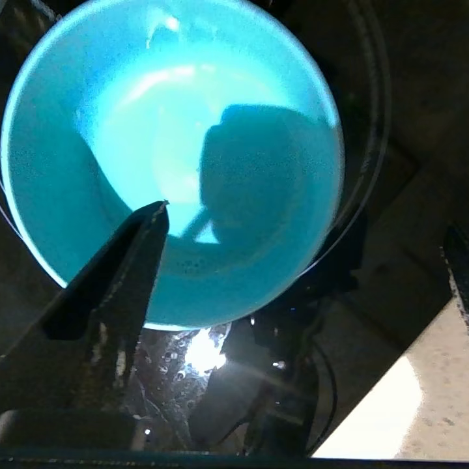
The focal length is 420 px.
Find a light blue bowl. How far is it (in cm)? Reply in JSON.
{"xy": [170, 103], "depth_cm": 18.0}
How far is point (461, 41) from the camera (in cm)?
19.0
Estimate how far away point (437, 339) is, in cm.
21.0
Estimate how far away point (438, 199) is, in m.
0.198
